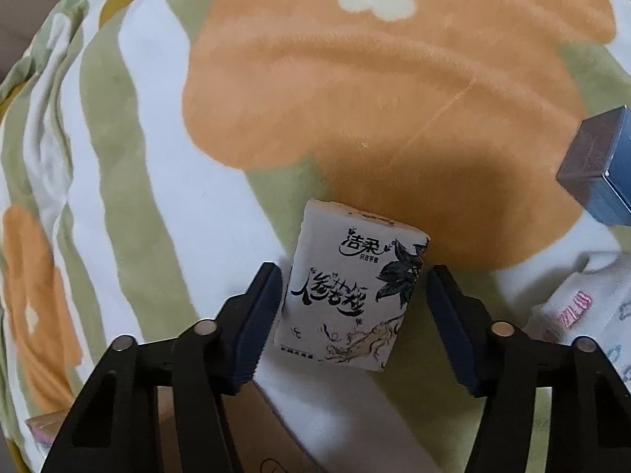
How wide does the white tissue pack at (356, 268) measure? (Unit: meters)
That'd be about 0.045 meters.
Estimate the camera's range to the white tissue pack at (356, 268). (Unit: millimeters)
106 millimeters from the camera.
